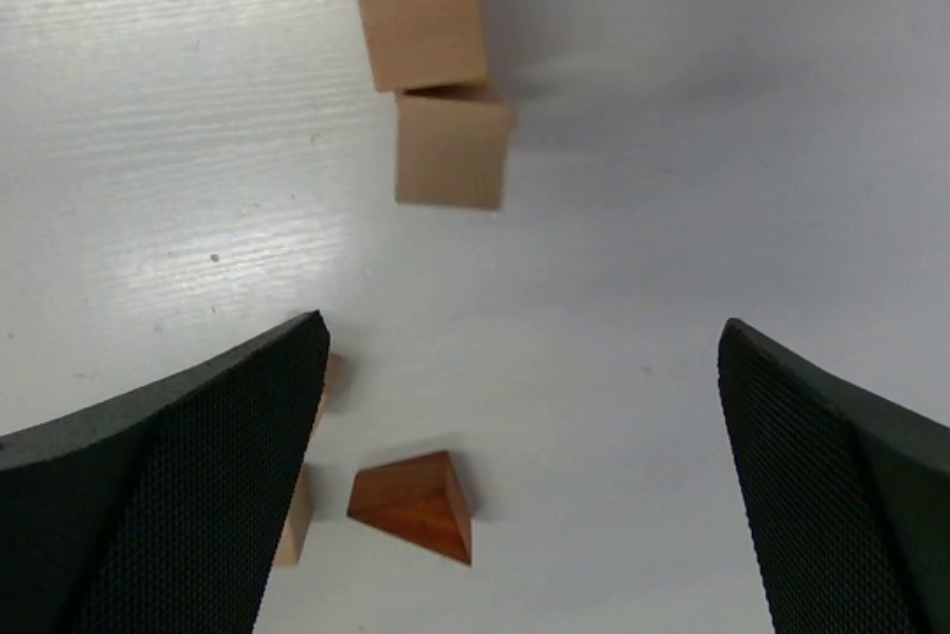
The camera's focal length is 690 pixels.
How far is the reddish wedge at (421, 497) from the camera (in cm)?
27.6
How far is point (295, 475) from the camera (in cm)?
13.1
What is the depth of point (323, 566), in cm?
32.4
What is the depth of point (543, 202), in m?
0.273
